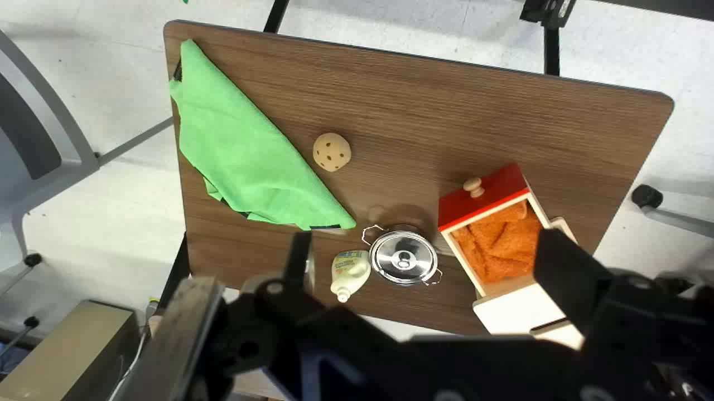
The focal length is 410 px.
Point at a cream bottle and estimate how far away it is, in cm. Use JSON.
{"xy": [352, 272], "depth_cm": 64.2}
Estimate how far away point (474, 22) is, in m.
1.134
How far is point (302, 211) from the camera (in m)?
0.630
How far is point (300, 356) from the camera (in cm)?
9.7
